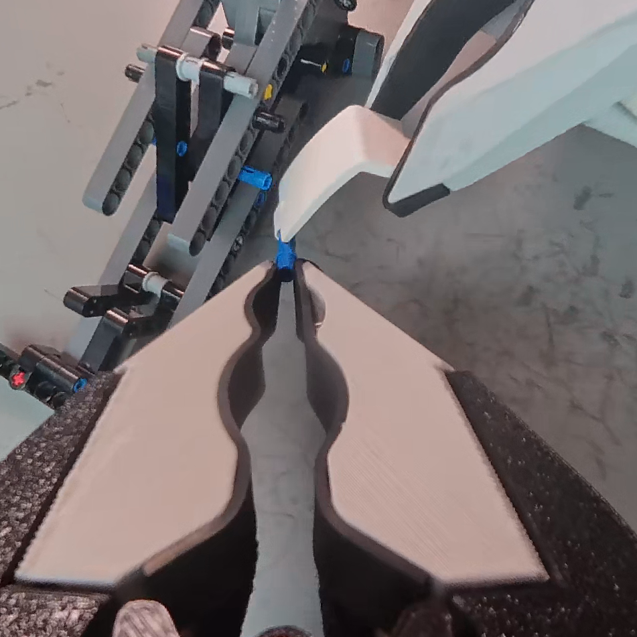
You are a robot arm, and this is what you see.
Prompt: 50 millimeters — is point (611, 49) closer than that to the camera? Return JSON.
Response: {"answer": false}

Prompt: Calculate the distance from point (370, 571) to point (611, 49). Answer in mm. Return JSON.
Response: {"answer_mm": 95}

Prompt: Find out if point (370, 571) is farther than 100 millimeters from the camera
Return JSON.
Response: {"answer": false}

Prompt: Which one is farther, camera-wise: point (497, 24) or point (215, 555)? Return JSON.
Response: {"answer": "point (497, 24)"}

